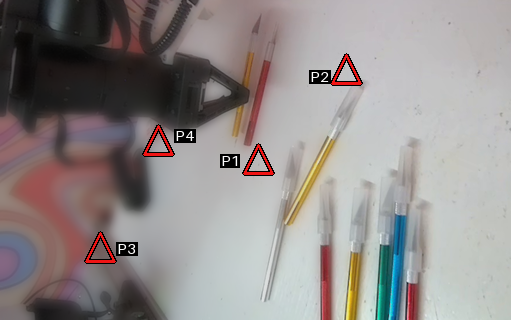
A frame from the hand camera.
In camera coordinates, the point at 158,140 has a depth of 67.2 cm.
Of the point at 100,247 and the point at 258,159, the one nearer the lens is the point at 258,159.
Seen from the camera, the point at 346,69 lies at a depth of 35.6 cm.
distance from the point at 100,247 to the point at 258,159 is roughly 45.1 cm
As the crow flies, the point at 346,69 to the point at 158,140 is 39.7 cm.
